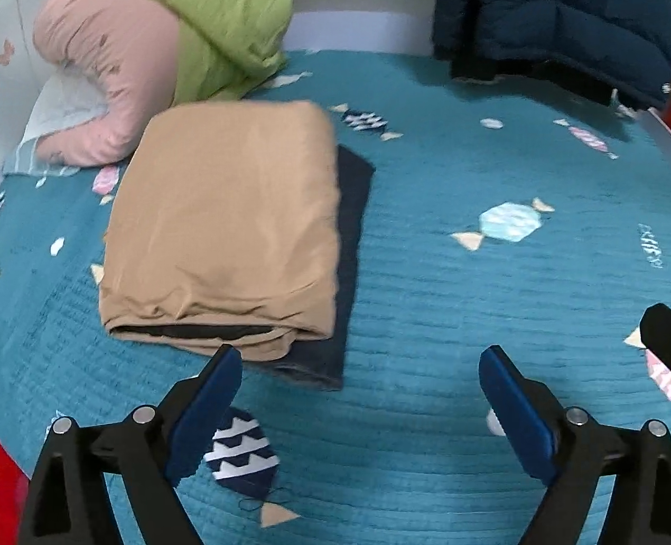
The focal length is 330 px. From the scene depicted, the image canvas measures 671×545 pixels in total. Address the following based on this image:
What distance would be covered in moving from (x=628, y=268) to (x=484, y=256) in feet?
0.802

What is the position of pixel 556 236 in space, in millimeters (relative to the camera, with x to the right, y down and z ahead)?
(302, -47, 371)

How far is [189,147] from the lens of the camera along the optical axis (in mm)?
308

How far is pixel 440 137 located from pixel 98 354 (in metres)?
0.616

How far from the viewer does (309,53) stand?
2.714 feet

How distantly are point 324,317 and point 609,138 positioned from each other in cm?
80.8

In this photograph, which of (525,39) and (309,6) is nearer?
(525,39)

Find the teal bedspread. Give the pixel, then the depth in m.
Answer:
(466, 300), 0.329 m

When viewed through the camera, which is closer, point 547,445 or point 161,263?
point 547,445

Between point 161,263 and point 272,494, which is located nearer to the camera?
point 272,494

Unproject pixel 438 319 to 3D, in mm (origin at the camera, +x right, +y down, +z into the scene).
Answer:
(105, 49, 320)

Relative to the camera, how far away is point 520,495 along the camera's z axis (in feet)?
0.671

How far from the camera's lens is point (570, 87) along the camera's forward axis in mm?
550

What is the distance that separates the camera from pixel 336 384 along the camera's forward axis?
0.280 metres

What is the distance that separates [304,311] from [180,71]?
0.552 meters

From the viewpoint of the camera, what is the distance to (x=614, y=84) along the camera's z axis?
40.2 cm

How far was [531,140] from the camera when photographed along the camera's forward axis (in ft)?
1.678

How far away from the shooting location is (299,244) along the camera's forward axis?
0.856ft
